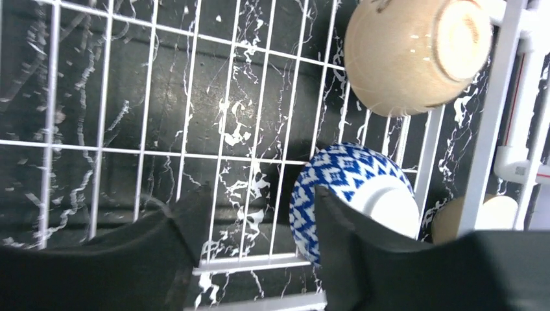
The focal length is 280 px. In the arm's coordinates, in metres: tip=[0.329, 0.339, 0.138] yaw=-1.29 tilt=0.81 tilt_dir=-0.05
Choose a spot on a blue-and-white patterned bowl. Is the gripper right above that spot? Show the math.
Blue-and-white patterned bowl: pixel (363, 177)
Where the gripper would land: (223, 163)
Error right in the picture ≈ 0.091 m
Error up in the picture ≈ -0.004 m
Picture right, in the arm's axes = (cos(yaw), sin(yaw)) = (cos(-1.29), sin(-1.29)) = (0.277, -0.961)
Picture up, in the arm's axes = (-sin(yaw), cos(yaw)) = (0.961, 0.277)
Move = error right · picture right + error up · picture up = 0.091 · (0.277, -0.961) + (-0.004) · (0.961, 0.277) = (0.021, -0.089) m
New position = tip + move = (0.329, 0.339) + (0.021, -0.089) = (0.350, 0.250) m
Length of the move = √(0.021² + (-0.089)²) = 0.091 m
Lined up (within 0.02 m)? 0.091 ≥ 0.02, so no
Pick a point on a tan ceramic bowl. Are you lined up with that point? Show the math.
Tan ceramic bowl: pixel (417, 42)
Where the gripper would land: (223, 163)
Error right in the picture ≈ 0.120 m
Error up in the picture ≈ 0.092 m
Picture right, in the arm's axes = (cos(yaw), sin(yaw)) = (cos(-1.29), sin(-1.29)) = (0.277, -0.961)
Picture up, in the arm's axes = (-sin(yaw), cos(yaw)) = (0.961, 0.277)
Move = error right · picture right + error up · picture up = 0.120 · (0.277, -0.961) + 0.092 · (0.961, 0.277) = (0.122, -0.090) m
New position = tip + move = (0.329, 0.339) + (0.122, -0.090) = (0.451, 0.249) m
Length of the move = √(0.122² + (-0.090)²) = 0.152 m
Lined up (within 0.02 m)? 0.152 ≥ 0.02, so no
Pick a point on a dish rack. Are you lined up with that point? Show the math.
Dish rack: pixel (518, 19)
Where the gripper would land: (223, 163)
Error right in the picture ≈ 0.219 m
Error up in the picture ≈ 0.118 m
Picture right, in the arm's axes = (cos(yaw), sin(yaw)) = (cos(-1.29), sin(-1.29)) = (0.277, -0.961)
Picture up, in the arm's axes = (-sin(yaw), cos(yaw)) = (0.961, 0.277)
Move = error right · picture right + error up · picture up = 0.219 · (0.277, -0.961) + 0.118 · (0.961, 0.277) = (0.174, -0.178) m
New position = tip + move = (0.329, 0.339) + (0.174, -0.178) = (0.503, 0.161) m
Length of the move = √(0.174² + (-0.178)²) = 0.249 m
Lined up (within 0.02 m)? 0.249 ≥ 0.02, so no
